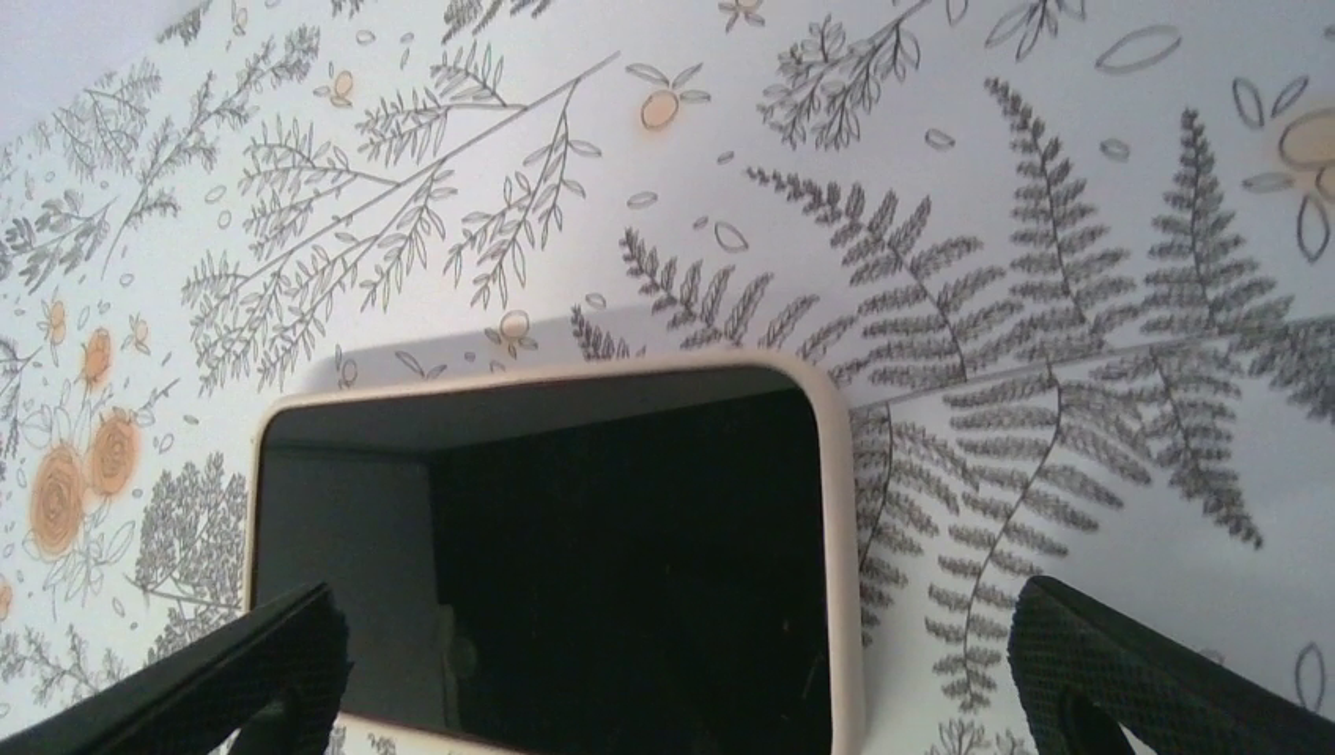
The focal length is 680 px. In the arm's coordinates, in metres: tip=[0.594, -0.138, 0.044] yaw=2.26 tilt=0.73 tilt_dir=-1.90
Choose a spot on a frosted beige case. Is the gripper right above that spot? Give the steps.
Frosted beige case: at (562, 416)
Where the gripper would land: (732, 605)
Offset right in the image ≈ -0.034 m
Offset up in the image ≈ 0.033 m
Image right, in the arm's axes = (cos(yaw), sin(yaw)) = (cos(2.26), sin(2.26)) = (-0.636, 0.772)
Image up, in the arm's axes = (-sin(yaw), cos(yaw)) = (-0.772, -0.636)
Move = offset right * image right + offset up * image up = -0.034 * (-0.636, 0.772) + 0.033 * (-0.772, -0.636) = (-0.004, -0.047) m
Target = tip + move = (0.594, -0.138) + (-0.004, -0.047) = (0.590, -0.185) m
Length of the move = sqrt((-0.004)^2 + (-0.047)^2) = 0.047 m
Lined up (within 0.02 m)? 0.047 >= 0.02, so no
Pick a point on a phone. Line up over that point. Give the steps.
Phone: at (572, 526)
Where the gripper would land: (732, 605)
Offset right in the image ≈ -0.031 m
Offset up in the image ≈ 0.013 m
Image right, in the arm's axes = (cos(yaw), sin(yaw)) = (cos(2.26), sin(2.26)) = (-0.636, 0.772)
Image up, in the arm's axes = (-sin(yaw), cos(yaw)) = (-0.772, -0.636)
Move = offset right * image right + offset up * image up = -0.031 * (-0.636, 0.772) + 0.013 * (-0.772, -0.636) = (0.010, -0.032) m
Target = tip + move = (0.594, -0.138) + (0.010, -0.032) = (0.604, -0.170) m
Length of the move = sqrt(0.010^2 + (-0.032)^2) = 0.034 m
Lined up already (within 0.02 m)? 0.034 >= 0.02, so no
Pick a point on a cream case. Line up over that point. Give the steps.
Cream case: at (345, 460)
Where the gripper would land: (732, 605)
Offset right in the image ≈ -0.096 m
Offset up in the image ≈ 0.027 m
Image right, in the arm's axes = (cos(yaw), sin(yaw)) = (cos(2.26), sin(2.26)) = (-0.636, 0.772)
Image up, in the arm's axes = (-sin(yaw), cos(yaw)) = (-0.772, -0.636)
Move = offset right * image right + offset up * image up = -0.096 * (-0.636, 0.772) + 0.027 * (-0.772, -0.636) = (0.040, -0.091) m
Target = tip + move = (0.594, -0.138) + (0.040, -0.091) = (0.634, -0.229) m
Length of the move = sqrt(0.040^2 + (-0.091)^2) = 0.099 m
Lined up already (within 0.02 m)? 0.099 >= 0.02, so no
